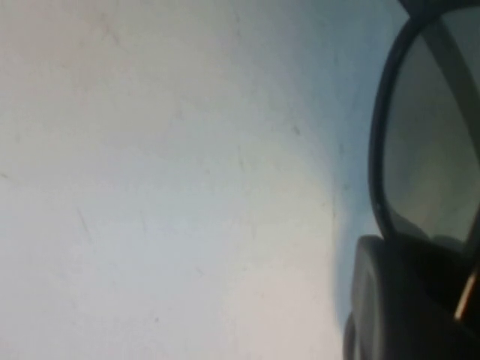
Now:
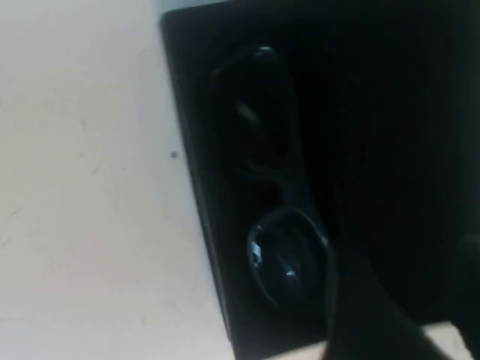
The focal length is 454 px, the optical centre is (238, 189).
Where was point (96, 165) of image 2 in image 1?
out of view
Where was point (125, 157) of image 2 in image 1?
out of view
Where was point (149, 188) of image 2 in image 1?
out of view
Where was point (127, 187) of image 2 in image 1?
out of view
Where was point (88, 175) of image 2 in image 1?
out of view
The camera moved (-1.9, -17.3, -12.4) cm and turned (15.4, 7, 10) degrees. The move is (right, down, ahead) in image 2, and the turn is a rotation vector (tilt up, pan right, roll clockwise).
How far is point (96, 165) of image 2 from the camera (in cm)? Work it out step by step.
Same point in image 1: out of view, so can't triangulate
Depth by eye ~ 22.3 cm
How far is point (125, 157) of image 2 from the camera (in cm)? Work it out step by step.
Same point in image 1: out of view, so can't triangulate
Depth by eye ~ 22.4 cm
